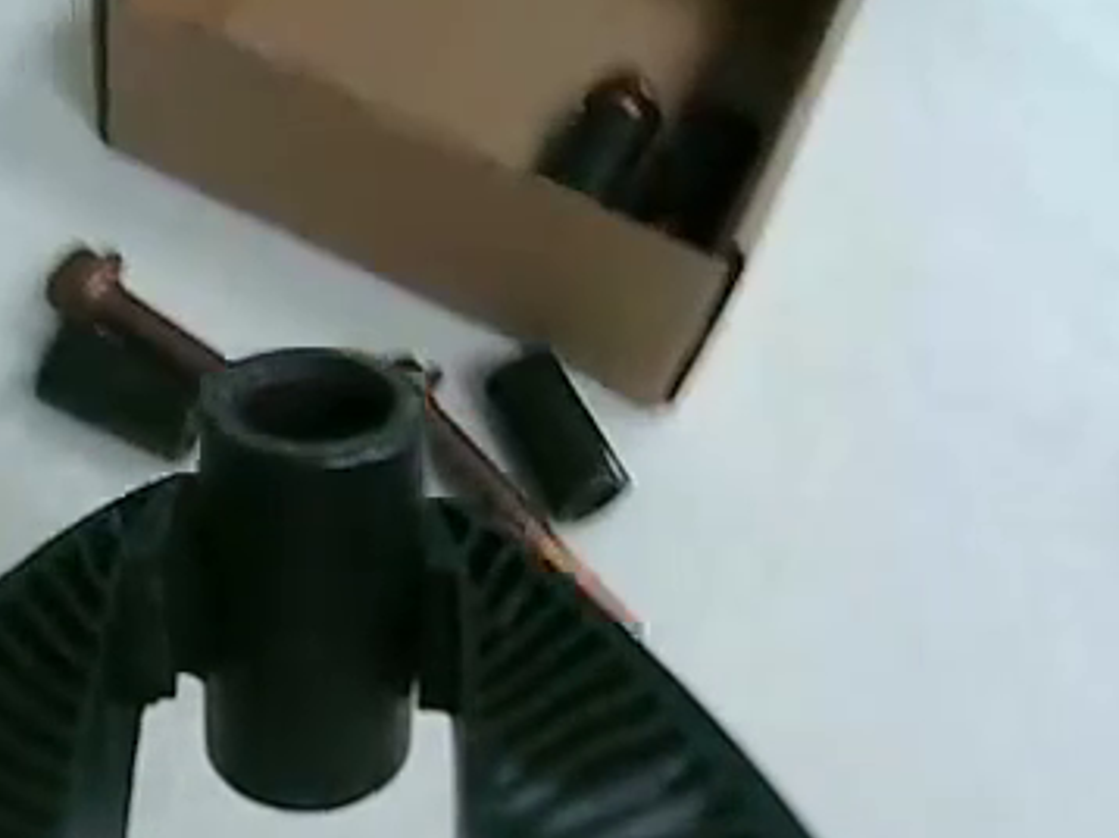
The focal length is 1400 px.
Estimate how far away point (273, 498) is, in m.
0.119
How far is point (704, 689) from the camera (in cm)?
27.9
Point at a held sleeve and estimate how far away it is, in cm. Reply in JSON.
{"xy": [301, 567], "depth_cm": 12.2}
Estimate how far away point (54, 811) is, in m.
0.090
